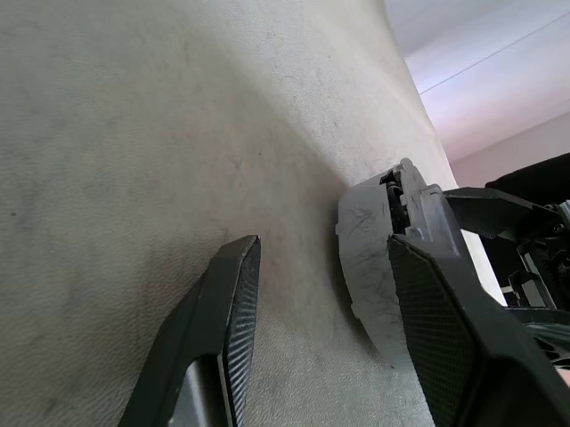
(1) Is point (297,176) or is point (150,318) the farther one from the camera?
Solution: Point (297,176) is further away.
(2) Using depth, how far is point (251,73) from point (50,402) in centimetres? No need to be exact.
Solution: Somewhere around 14 centimetres.
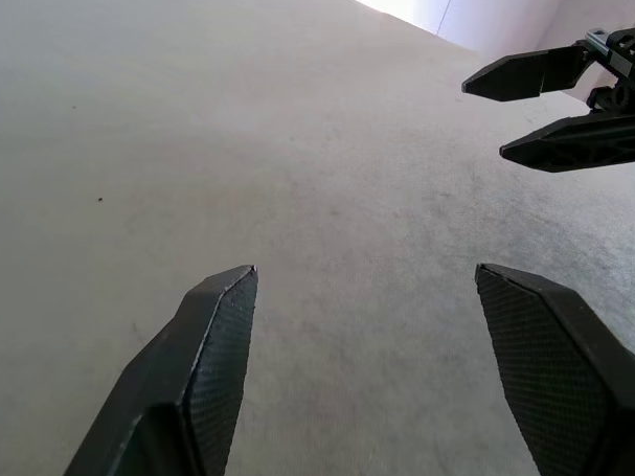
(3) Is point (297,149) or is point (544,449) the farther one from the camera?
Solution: Point (297,149) is further away.
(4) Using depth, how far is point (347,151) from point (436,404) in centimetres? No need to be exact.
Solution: Somewhere around 18 centimetres.
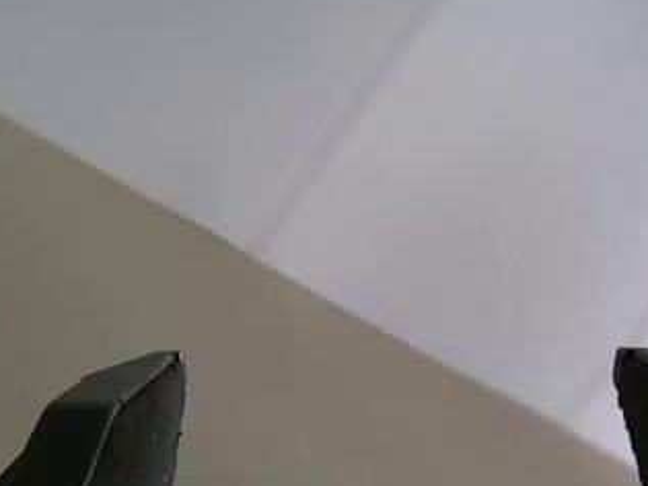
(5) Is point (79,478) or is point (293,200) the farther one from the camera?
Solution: Point (293,200) is further away.
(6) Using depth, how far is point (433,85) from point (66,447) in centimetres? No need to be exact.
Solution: Somewhere around 57 centimetres.
